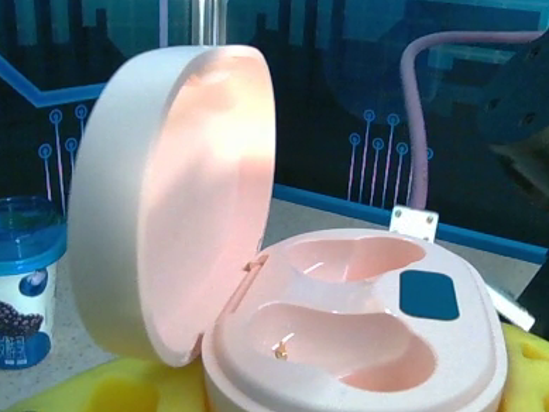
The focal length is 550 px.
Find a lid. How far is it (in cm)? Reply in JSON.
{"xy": [171, 188], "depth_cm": 7.4}
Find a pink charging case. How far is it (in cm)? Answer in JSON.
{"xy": [350, 347], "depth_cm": 7.2}
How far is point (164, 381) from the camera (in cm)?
6.8
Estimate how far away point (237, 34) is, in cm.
84.8
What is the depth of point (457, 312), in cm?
7.6
